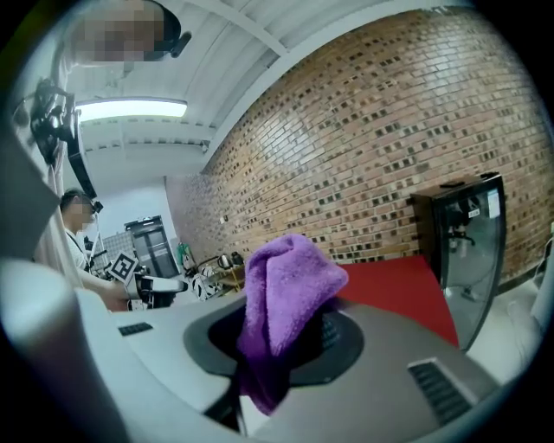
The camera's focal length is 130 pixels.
[request] Which object, the point at [355, 251] or the cloth near [283, 303], has more distance to the camera?
[reply] The point at [355, 251].
[request] What's the additional depth of the point at [211, 239] compared with the point at [193, 158] (inches)?
[reply] 25.2 in.
[request] distance camera the point at [338, 262]
Answer in inches.
[reply] 40.5 in.
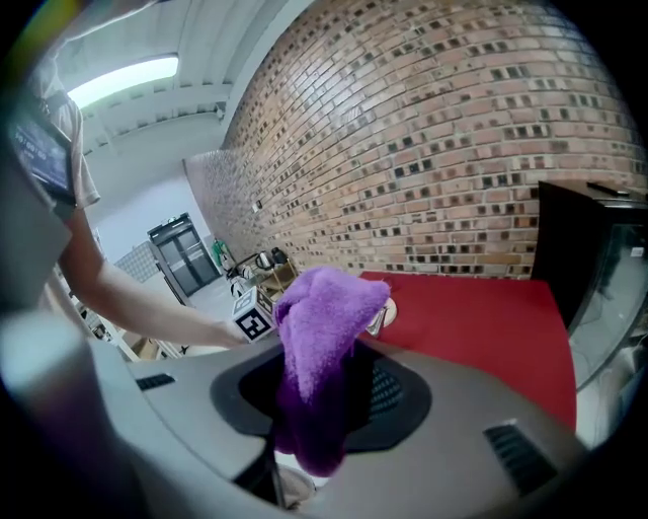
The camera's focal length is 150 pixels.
[request] Which object, the cloth near [318, 325] or the point at [452, 348], has more distance to the camera?
[reply] The point at [452, 348].
[request] What's the additional depth of the point at [196, 271] compared with the point at [343, 299] (inches)?
[reply] 172.3 in.
[request] distance camera the point at [372, 311]
Answer in inches.
[reply] 3.4 in.
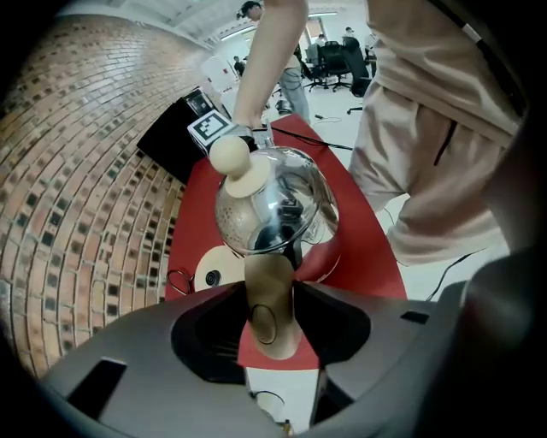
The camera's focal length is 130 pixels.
[request] Which object, the point at [328, 134] or the point at [376, 290], has more distance to the camera?
[reply] The point at [328, 134].
[request] What's the additional depth of the point at [191, 268] compared with the point at [225, 282] (inches)?
[reply] 3.0 in.
[request] distance camera the point at [208, 252]
Answer in inches.
[reply] 11.6 in.
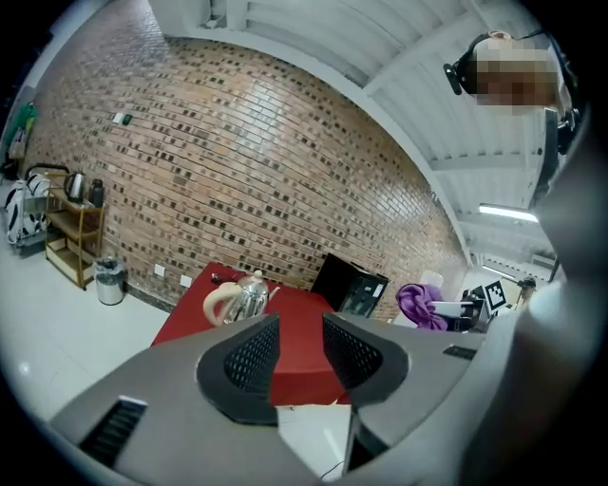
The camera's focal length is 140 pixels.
[request] Which object, the point at [422, 263] or the point at [280, 233], has more distance to the camera?
[reply] The point at [422, 263].
[request] What's the additional depth of the point at [359, 238] compared with the point at [239, 139] (inches)?
[reply] 19.1 in.
[request] distance camera the point at [212, 190]
Answer in inches.
[reply] 34.8 in.
